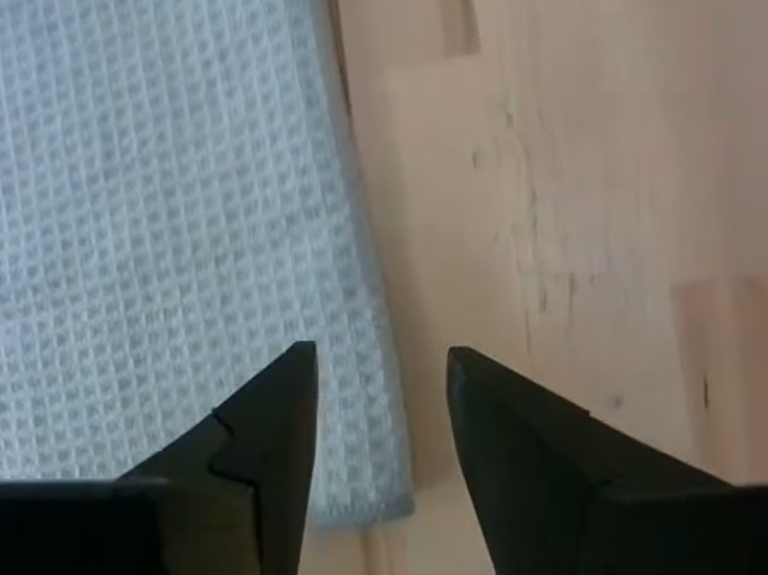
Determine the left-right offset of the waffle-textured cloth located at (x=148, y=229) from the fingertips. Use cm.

left by 7.5

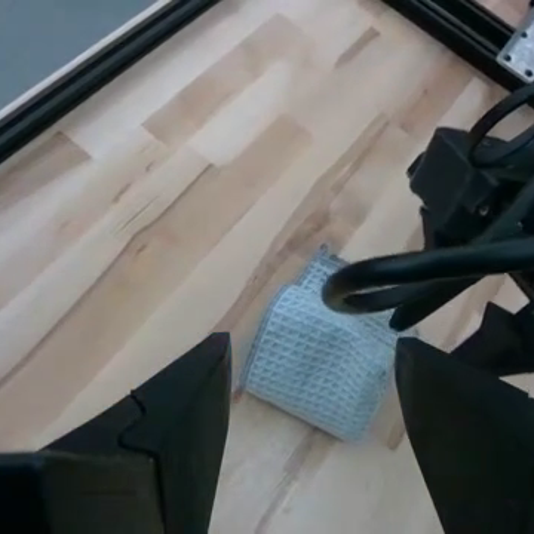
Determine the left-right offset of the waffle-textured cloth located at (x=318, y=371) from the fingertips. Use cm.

right by 2.2

